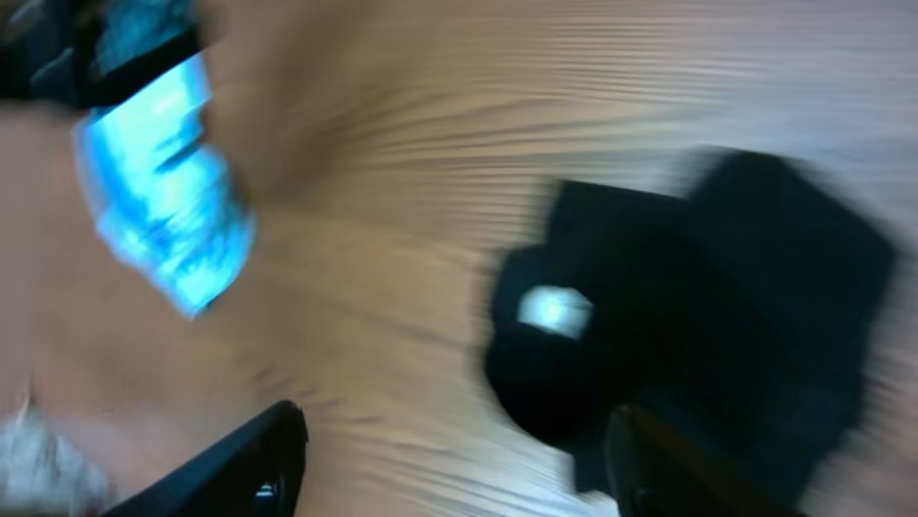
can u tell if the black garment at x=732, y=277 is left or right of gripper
Right, that's it.
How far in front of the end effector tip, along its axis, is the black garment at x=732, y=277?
The black garment at x=732, y=277: 7.2in.
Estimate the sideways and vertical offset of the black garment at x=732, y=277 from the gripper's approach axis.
You'd move 6.7in to the right and 2.3in down.
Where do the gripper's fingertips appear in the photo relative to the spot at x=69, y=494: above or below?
In the photo, the gripper's fingertips are above the spot at x=69, y=494.
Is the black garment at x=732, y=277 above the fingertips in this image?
Yes.
